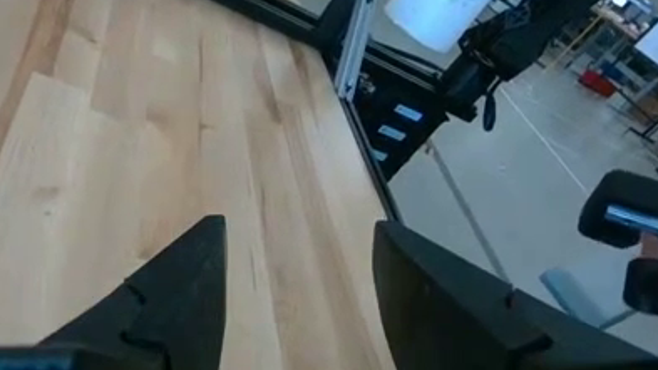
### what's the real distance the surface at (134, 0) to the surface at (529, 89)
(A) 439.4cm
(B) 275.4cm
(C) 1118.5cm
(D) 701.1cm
A

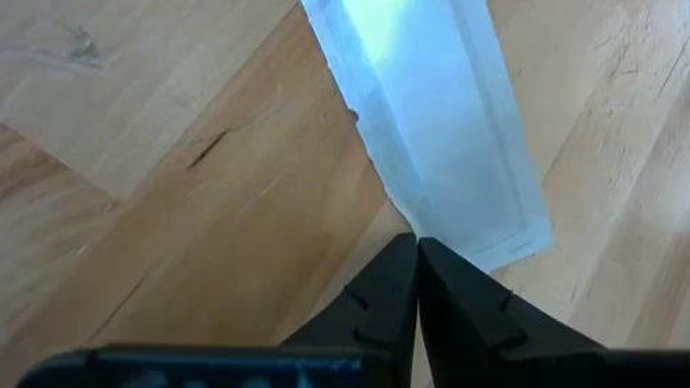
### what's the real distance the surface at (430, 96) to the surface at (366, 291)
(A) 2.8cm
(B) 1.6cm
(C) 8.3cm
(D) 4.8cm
D

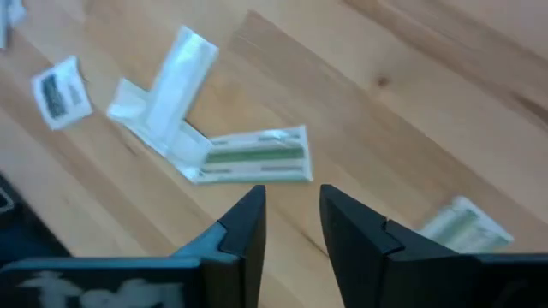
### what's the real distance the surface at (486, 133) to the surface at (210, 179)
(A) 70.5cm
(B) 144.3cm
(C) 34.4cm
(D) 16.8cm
D

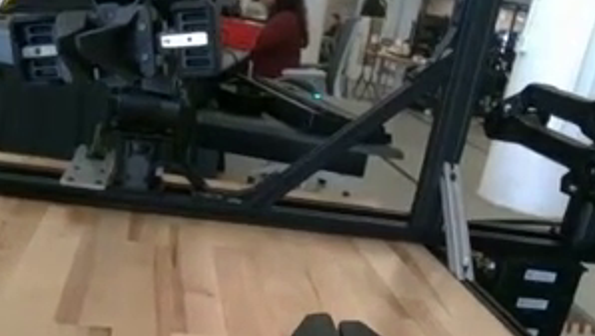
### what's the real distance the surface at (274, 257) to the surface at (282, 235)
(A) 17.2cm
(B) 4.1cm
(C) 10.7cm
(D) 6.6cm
B

